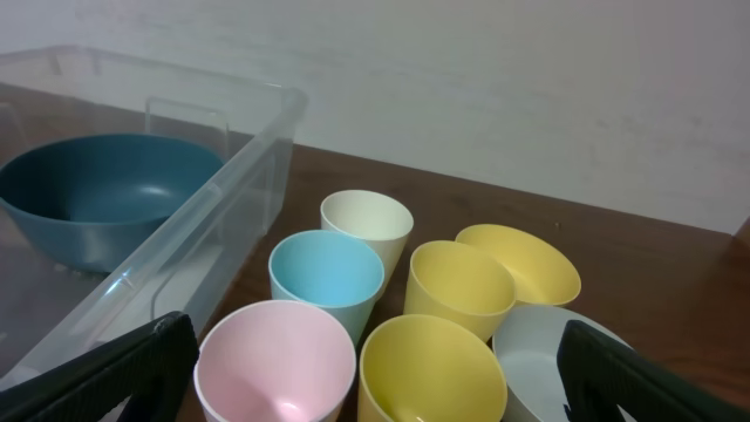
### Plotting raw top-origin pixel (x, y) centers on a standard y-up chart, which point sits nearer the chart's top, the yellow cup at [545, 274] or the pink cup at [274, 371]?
The pink cup

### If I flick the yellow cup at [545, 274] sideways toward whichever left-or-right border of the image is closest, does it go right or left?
Right

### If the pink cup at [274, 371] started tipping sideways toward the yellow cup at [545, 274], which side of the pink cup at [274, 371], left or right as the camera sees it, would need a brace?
Right

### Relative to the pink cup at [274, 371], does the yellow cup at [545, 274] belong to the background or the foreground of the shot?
The background

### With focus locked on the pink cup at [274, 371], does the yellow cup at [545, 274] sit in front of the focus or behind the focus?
Behind the focus

